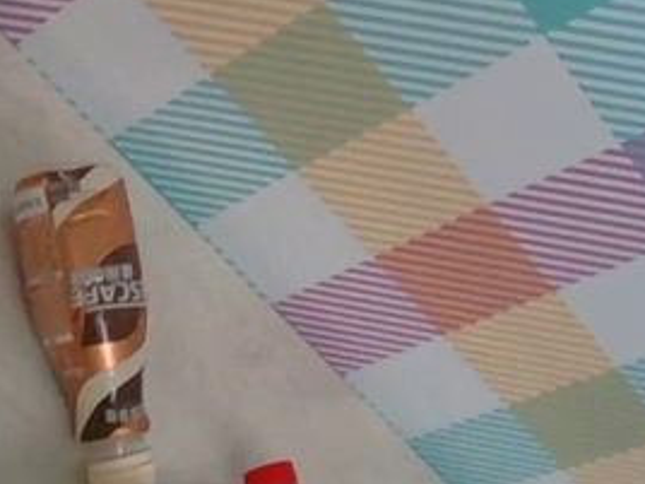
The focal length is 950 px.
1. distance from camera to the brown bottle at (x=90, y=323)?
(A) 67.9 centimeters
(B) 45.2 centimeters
B
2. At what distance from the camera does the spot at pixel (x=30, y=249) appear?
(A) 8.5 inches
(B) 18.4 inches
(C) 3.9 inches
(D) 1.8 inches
B
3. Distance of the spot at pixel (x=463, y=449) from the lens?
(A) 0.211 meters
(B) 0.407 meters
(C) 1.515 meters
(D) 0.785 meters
D
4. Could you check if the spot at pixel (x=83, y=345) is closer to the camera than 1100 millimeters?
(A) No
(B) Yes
B
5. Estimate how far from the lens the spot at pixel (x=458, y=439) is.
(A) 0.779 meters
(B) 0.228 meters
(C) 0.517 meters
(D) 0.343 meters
A
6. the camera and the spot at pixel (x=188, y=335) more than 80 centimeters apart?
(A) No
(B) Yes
A
